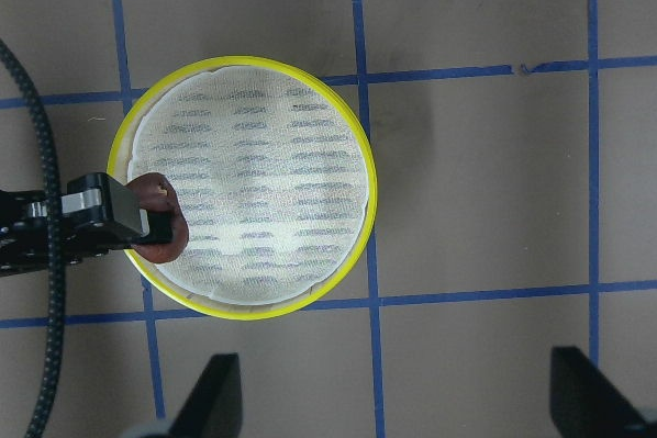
need to line up on the small dark reddish-brown rounded bun, how much each way
Answer: Roughly 15.2 centimeters to the left and 2.8 centimeters up.
Determine if the end effector, advanced 9 centimeters along its pointing direction, would still be short of the small dark reddish-brown rounded bun. Yes or no?
Answer: Yes
